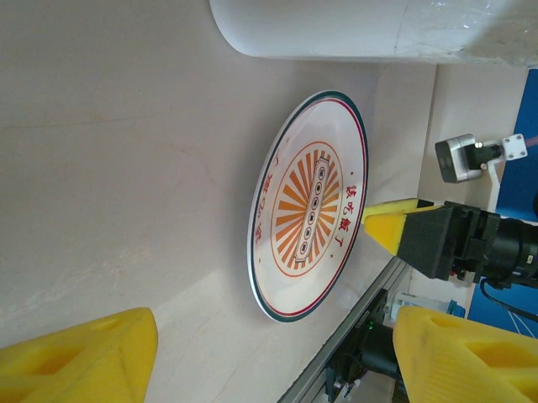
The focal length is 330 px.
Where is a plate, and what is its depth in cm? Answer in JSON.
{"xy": [311, 188], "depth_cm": 27.4}
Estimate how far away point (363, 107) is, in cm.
33.0
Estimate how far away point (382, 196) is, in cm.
44.2
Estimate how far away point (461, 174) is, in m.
0.295
